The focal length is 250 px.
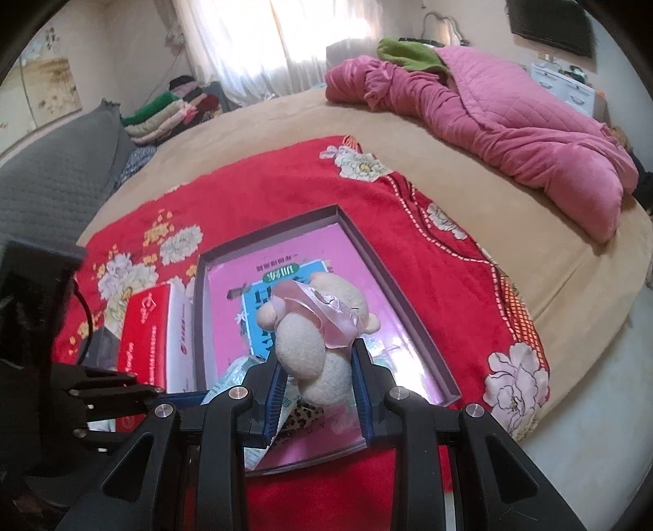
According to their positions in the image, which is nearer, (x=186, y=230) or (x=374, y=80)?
(x=186, y=230)

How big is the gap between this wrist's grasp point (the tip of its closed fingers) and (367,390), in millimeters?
50

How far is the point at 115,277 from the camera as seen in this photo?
429 millimetres

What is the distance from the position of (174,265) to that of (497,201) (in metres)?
0.59

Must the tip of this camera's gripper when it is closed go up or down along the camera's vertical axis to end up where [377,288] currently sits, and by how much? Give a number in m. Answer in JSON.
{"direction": "up", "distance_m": 0.027}

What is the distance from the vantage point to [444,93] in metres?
0.51

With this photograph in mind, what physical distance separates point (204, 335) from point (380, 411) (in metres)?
0.26

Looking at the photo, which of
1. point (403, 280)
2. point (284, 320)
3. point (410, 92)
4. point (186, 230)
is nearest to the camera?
point (284, 320)

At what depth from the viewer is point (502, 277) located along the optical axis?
24.0cm

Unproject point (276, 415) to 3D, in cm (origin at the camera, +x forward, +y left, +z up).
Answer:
(8.2, 1.7, -5.0)

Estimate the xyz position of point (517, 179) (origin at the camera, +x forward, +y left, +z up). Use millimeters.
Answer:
(367, -397, 204)

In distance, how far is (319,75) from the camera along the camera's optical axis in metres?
2.03

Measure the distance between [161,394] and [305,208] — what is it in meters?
0.35

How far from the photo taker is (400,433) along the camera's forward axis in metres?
0.06

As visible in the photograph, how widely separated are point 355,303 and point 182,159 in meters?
1.06

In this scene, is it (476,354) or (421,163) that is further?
(421,163)

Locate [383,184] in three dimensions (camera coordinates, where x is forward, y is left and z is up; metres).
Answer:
(0.410, -0.108, 0.167)

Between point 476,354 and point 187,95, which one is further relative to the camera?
point 187,95

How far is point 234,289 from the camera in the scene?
0.32 m

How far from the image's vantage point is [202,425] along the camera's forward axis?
64 millimetres

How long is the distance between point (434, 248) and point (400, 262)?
0.06 meters

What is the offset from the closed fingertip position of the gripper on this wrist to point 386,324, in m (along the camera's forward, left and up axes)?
(0.125, -0.066, -0.011)

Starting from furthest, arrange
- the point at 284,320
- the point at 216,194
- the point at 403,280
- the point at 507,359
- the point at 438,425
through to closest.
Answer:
the point at 216,194
the point at 403,280
the point at 507,359
the point at 284,320
the point at 438,425

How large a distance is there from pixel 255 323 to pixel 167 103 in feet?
6.28

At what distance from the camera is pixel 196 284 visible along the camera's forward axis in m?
0.31

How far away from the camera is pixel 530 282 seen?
0.24 meters

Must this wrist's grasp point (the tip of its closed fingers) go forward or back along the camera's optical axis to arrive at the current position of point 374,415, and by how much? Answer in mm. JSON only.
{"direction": "back", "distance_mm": 58}
